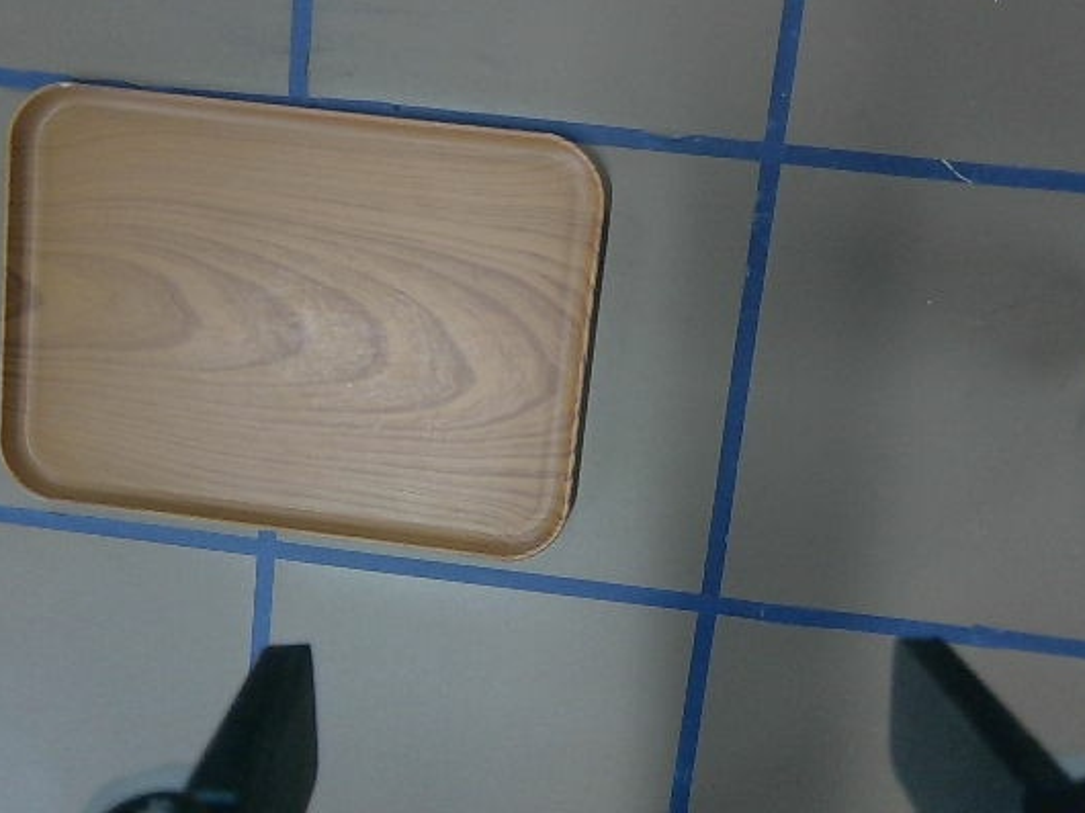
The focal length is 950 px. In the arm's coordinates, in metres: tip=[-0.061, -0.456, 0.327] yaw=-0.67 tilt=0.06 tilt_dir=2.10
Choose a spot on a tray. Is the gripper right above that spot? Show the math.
Tray: at (306, 320)
Spot straight below the gripper: (590, 375)
Gap right in the image ≈ -0.151 m
Gap up in the image ≈ 0.031 m
Image right, in the arm's axes = (cos(yaw), sin(yaw)) = (cos(-0.67), sin(-0.67)) = (0.784, -0.621)
Image up, in the arm's axes = (-sin(yaw), cos(yaw)) = (0.621, 0.784)
Move = gap right · image right + gap up · image up = -0.151 · (0.784, -0.621) + 0.031 · (0.621, 0.784) = (-0.099, 0.118) m
Goal = tip + move = (-0.061, -0.456) + (-0.099, 0.118) = (-0.160, -0.338) m
Distance to move = √((-0.099)² + 0.118²) = 0.154 m
Lined up (within 0.02 m)? 0.154 ≥ 0.02, so no
